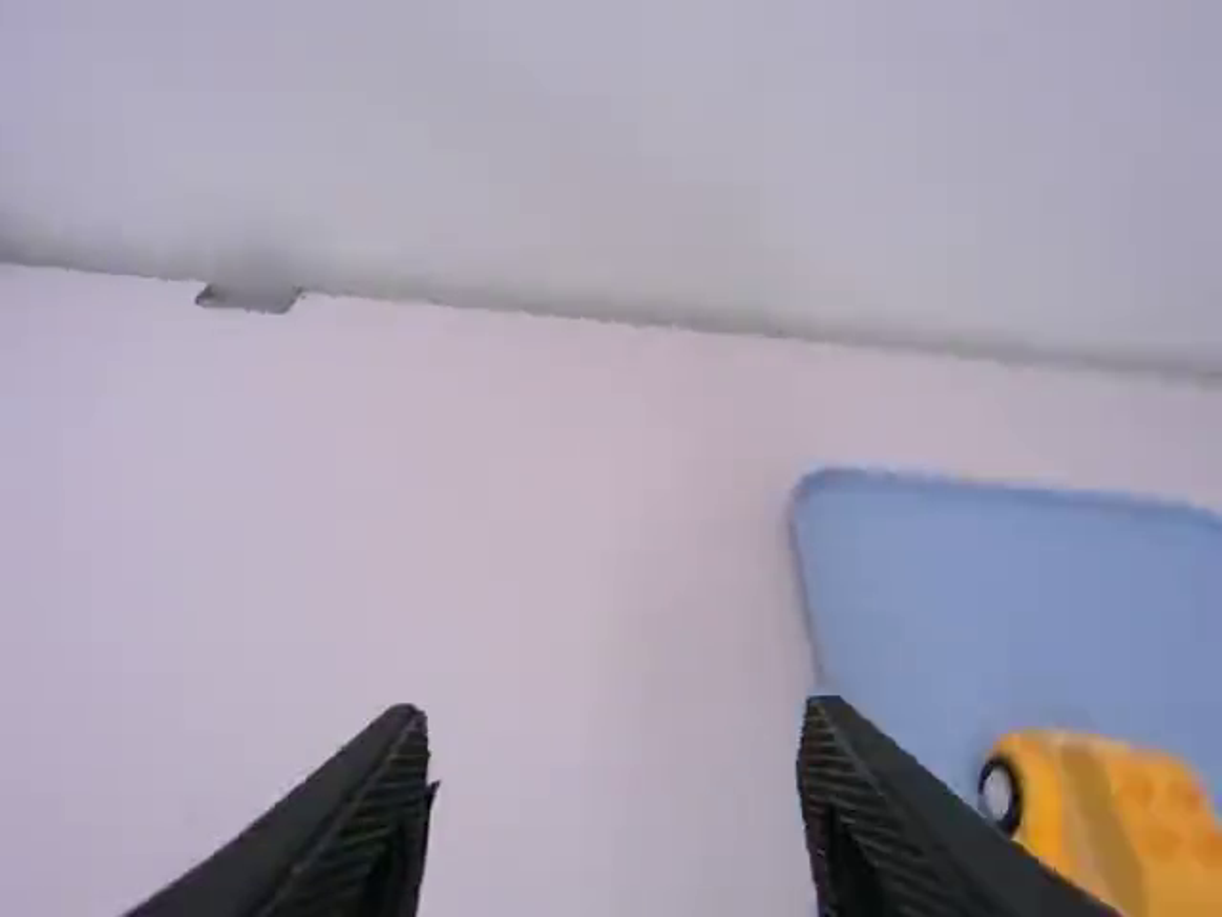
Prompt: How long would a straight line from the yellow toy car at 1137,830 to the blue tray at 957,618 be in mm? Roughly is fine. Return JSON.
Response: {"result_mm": 136}

